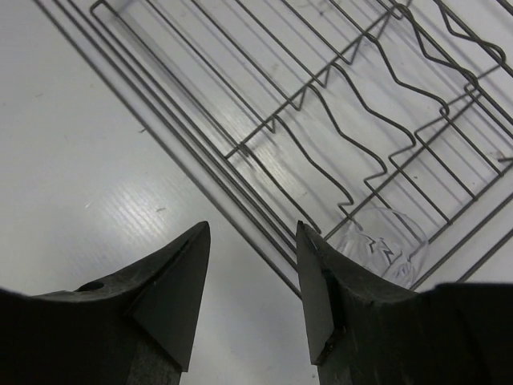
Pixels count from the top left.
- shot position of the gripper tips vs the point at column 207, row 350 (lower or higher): higher
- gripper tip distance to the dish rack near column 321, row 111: 18.5 cm
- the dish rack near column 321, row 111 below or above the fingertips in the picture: above
